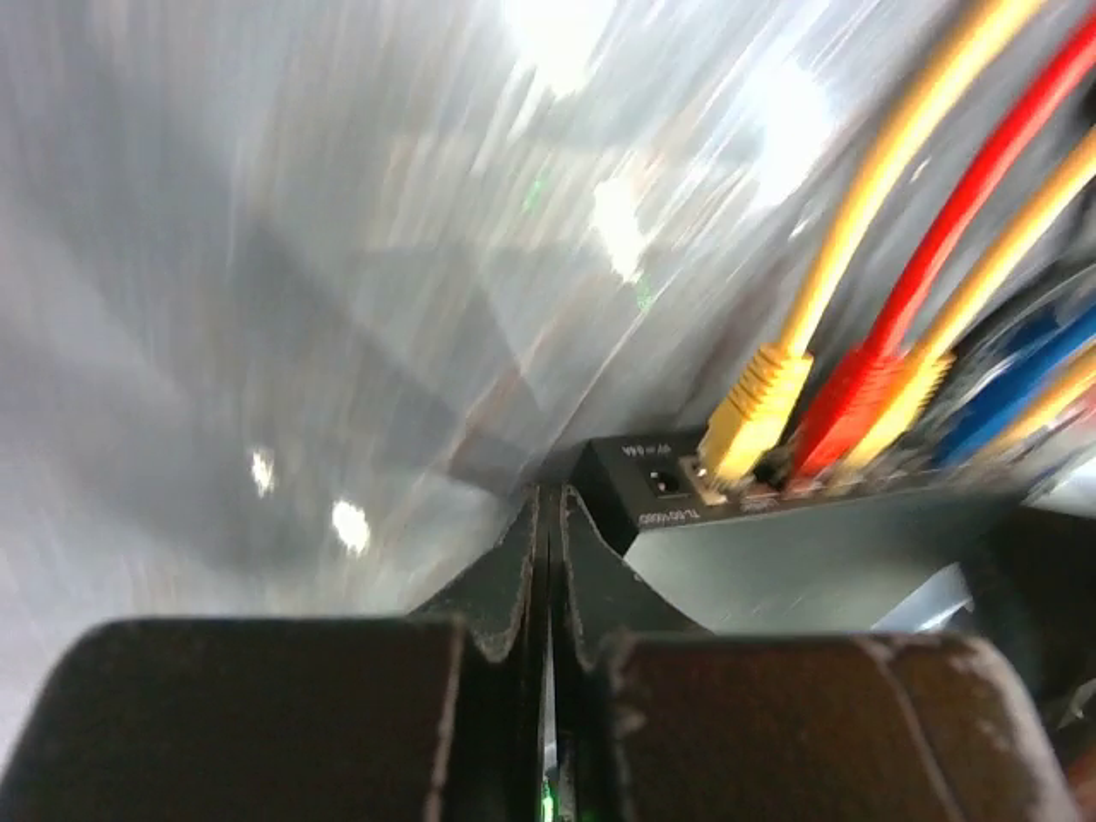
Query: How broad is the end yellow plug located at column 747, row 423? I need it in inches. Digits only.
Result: 0.6
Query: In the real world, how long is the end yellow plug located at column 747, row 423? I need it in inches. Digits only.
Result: 1.3
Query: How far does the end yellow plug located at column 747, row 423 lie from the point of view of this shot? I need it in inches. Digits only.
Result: 5.6
